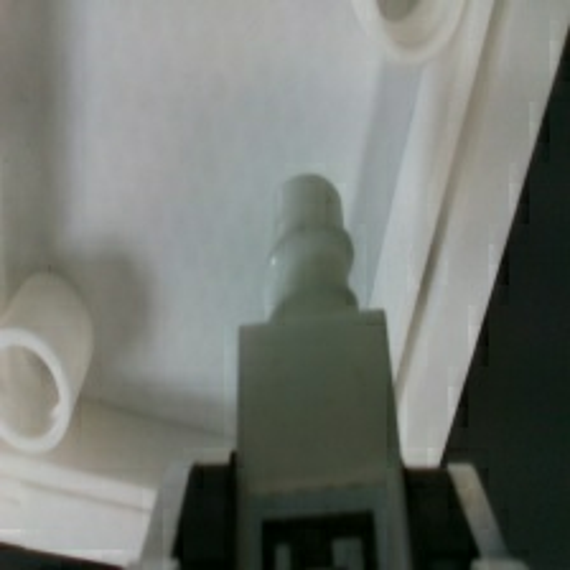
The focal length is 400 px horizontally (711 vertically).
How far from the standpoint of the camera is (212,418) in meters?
0.20

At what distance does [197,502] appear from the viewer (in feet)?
0.25

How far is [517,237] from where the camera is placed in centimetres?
18.0

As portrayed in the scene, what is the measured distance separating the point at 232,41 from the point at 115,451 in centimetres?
11.1

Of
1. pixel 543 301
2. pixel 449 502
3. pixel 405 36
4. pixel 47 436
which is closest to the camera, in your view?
pixel 449 502

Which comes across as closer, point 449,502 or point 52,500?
point 449,502

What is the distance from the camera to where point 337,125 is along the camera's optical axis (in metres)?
0.16

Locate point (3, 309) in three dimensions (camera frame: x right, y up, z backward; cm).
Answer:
(-11.9, -0.7, -16.8)

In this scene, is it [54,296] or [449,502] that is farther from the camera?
[54,296]

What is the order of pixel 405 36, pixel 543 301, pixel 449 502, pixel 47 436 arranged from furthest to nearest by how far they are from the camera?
pixel 543 301
pixel 47 436
pixel 405 36
pixel 449 502

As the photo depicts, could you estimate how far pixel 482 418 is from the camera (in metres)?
0.21

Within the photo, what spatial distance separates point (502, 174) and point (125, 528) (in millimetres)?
170

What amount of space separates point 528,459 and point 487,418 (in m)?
0.03

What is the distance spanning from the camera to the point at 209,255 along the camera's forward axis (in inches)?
6.85

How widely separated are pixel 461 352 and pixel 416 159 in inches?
1.86

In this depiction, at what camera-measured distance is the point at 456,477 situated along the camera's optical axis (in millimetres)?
80

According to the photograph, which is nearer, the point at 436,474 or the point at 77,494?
the point at 436,474

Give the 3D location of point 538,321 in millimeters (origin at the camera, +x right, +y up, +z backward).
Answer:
(119, -11, -193)

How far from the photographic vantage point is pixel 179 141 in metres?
0.16

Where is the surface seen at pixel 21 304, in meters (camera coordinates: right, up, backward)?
(-0.105, -0.005, -0.158)

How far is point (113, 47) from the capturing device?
0.15 metres

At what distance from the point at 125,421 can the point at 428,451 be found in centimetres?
13.6

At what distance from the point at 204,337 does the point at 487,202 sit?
0.396ft
